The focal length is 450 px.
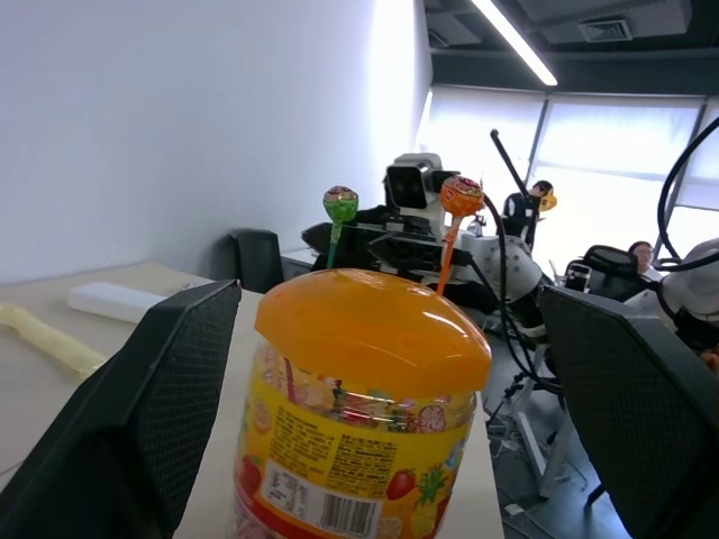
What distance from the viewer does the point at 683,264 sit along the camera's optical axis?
360mm

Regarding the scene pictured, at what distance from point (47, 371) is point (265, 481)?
15.41 inches

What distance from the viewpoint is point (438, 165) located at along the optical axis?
1.213 feet

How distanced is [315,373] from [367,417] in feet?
0.104

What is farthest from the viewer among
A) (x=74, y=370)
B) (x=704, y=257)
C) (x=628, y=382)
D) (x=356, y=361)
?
(x=74, y=370)

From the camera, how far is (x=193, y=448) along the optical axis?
7.4cm

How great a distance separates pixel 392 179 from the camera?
1.202ft

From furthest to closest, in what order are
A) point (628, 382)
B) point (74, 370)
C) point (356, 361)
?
1. point (74, 370)
2. point (356, 361)
3. point (628, 382)

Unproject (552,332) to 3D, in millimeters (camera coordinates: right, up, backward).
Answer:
(42, -13, -96)

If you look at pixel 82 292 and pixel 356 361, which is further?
pixel 82 292

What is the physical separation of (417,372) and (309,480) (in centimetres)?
7.3

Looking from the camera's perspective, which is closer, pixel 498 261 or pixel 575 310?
pixel 575 310

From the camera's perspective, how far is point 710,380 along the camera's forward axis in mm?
62

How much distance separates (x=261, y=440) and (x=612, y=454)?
185 millimetres

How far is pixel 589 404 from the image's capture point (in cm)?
7.9

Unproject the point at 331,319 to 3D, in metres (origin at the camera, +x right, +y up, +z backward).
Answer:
(-0.013, -0.023, -0.214)

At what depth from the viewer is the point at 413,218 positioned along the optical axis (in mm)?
369

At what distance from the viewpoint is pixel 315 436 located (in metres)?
0.208

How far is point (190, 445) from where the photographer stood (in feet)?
0.238

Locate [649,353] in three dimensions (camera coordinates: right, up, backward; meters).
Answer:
(0.044, -0.012, -0.067)

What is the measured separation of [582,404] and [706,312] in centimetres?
35.4

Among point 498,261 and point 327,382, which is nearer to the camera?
point 327,382

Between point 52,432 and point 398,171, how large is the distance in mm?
329
